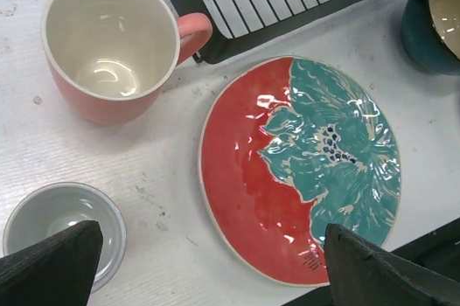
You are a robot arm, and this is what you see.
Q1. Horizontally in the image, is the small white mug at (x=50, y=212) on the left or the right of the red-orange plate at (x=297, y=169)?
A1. left

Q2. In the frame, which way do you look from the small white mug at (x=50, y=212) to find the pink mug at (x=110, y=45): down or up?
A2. up

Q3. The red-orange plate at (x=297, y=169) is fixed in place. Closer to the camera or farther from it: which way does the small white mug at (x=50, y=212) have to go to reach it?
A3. farther

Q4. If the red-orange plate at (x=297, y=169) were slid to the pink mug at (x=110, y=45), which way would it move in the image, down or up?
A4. up

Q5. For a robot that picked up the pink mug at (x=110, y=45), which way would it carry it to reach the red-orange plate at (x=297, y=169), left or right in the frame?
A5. right

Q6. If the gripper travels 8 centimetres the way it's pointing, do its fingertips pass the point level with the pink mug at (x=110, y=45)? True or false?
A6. false

